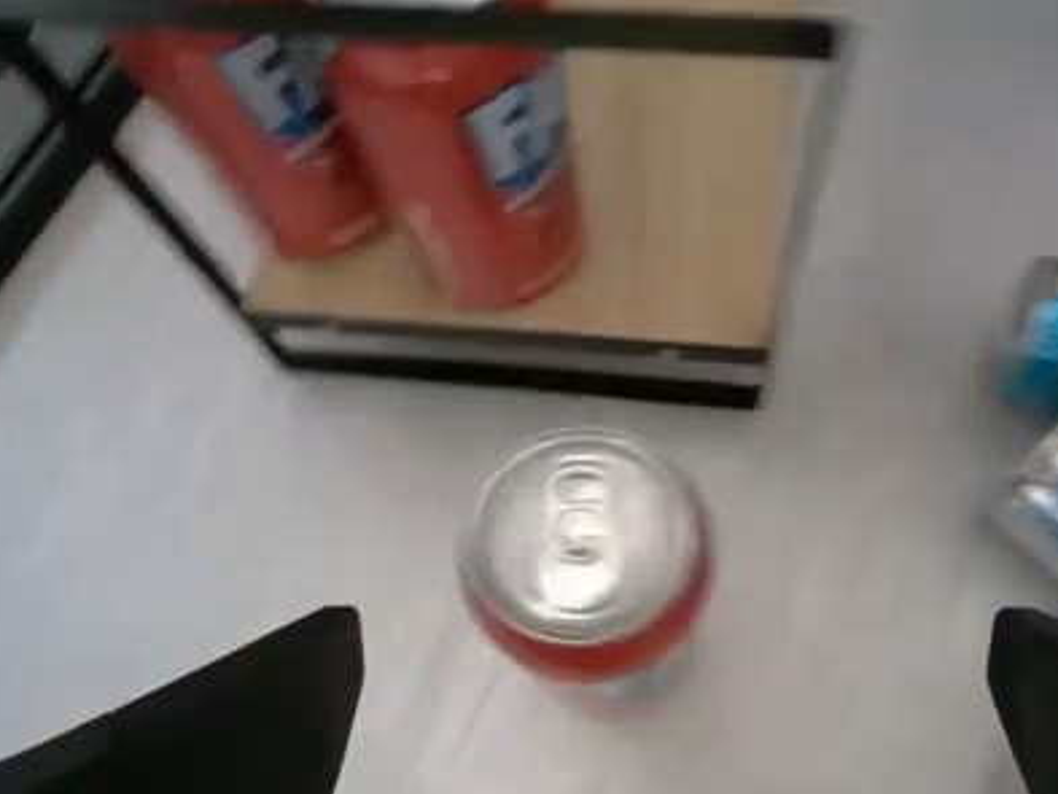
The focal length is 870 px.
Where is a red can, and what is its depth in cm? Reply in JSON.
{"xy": [453, 106], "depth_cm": 21.7}
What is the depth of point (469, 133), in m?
0.227
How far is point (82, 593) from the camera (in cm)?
34.4
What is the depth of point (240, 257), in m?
0.389
